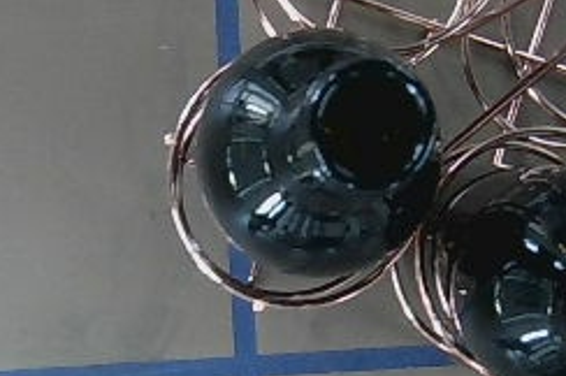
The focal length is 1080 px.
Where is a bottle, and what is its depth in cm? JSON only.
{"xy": [316, 152], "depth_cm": 21.4}
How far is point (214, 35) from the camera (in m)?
0.459
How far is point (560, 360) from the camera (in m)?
0.300
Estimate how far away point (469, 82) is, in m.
0.463
